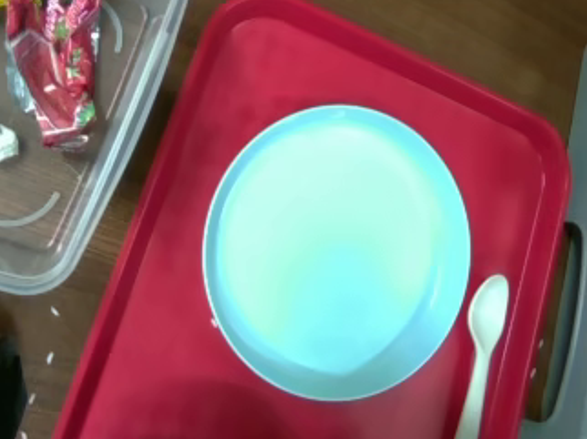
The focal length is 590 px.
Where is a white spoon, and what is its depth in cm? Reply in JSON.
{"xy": [489, 301], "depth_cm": 42.4}
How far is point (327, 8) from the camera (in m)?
0.41
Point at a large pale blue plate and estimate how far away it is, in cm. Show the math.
Pixel: (336, 232)
Edge pixels: (337, 106), (337, 399)
Size in the image = 399 - 106 = 293 px
Physical size: about 18.6 cm
Distance = focal length * physical size / size in the image = 590 * 18.6 / 293 = 37.5 cm
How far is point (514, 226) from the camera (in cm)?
45.3
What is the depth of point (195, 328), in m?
0.36
